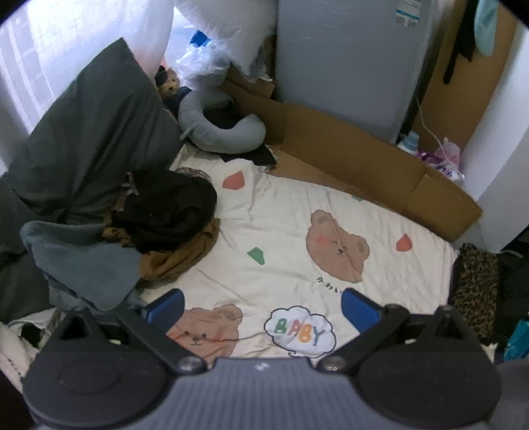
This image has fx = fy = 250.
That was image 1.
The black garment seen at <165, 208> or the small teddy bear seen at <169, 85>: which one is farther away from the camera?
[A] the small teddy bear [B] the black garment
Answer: [A] the small teddy bear
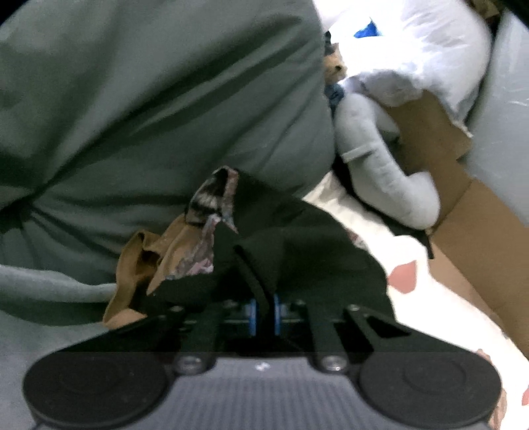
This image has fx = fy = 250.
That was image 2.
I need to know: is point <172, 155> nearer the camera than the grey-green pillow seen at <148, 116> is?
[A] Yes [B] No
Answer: [B] No
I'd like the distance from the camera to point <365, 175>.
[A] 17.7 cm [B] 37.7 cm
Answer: [B] 37.7 cm
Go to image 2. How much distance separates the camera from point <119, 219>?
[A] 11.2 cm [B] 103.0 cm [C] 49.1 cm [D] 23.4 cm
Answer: [D] 23.4 cm
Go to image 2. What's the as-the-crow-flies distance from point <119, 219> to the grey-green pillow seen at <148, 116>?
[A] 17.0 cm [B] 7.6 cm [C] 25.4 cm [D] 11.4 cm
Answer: [D] 11.4 cm
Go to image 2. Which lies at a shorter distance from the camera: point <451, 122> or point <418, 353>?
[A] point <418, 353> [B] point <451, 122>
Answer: [A] point <418, 353>
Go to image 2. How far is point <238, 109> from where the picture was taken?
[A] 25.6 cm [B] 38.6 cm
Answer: [A] 25.6 cm
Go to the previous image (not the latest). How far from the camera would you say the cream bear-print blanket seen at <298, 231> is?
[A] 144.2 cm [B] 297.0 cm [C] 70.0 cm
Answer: [C] 70.0 cm
